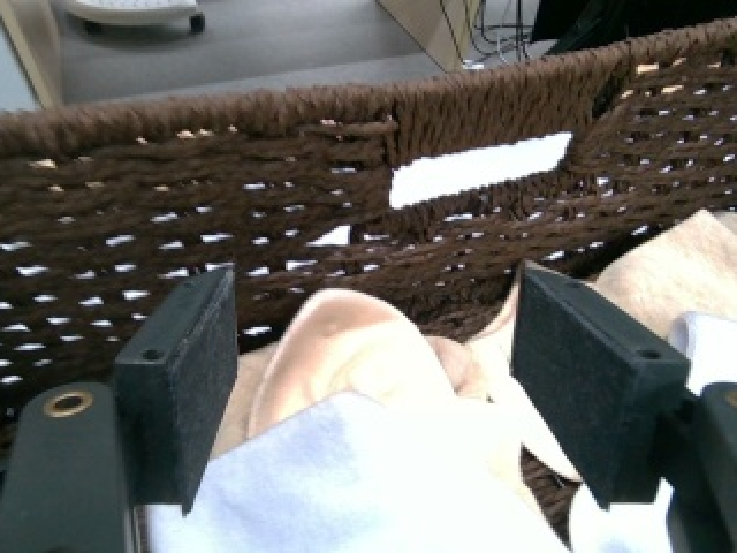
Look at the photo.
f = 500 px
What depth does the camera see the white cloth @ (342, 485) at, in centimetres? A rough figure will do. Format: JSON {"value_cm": 13}
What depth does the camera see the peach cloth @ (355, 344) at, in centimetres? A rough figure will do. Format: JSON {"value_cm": 19}
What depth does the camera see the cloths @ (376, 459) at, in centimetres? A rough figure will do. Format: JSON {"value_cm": 14}
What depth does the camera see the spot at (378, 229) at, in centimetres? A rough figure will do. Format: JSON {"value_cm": 18}
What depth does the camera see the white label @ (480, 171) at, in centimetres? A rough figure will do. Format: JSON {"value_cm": 18}
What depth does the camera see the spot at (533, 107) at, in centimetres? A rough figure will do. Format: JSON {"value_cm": 17}
